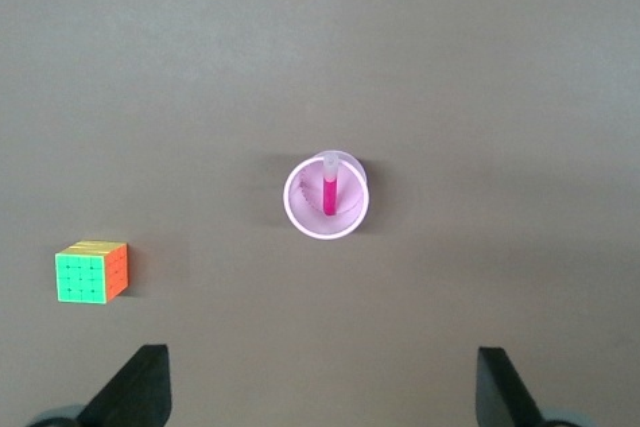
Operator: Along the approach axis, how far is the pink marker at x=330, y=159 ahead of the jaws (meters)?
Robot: about 0.43 m
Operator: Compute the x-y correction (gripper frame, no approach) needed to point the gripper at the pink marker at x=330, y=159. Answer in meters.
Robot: 0.02 m left; 0.05 m up
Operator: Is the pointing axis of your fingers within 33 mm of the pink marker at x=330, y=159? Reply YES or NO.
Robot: NO
